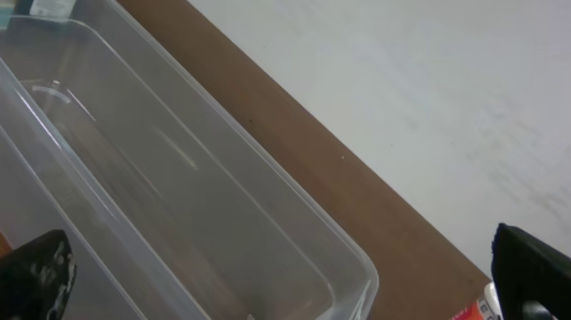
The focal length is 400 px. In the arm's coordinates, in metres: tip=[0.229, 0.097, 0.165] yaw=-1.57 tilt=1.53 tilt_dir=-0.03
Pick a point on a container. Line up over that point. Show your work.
Container: pixel (99, 150)
Spot straight below the gripper: below the picture
Error right in the picture ≈ -0.058 m
Error up in the picture ≈ 0.211 m
Picture right, in the arm's axes = (cos(yaw), sin(yaw)) = (cos(-1.57), sin(-1.57)) = (0.001, -1.000)
Picture up, in the arm's axes = (-sin(yaw), cos(yaw)) = (1.000, 0.001)
Move = error right · picture right + error up · picture up = -0.058 · (0.001, -1.000) + 0.211 · (1.000, 0.001) = (0.211, 0.058) m
New position = tip + move = (0.229, 0.097) + (0.211, 0.058) = (0.440, 0.155) m
Length of the move = √(0.211² + 0.058²) = 0.219 m
Lined up before moving (within 0.02 m)? 0.219 ≥ 0.02, so no
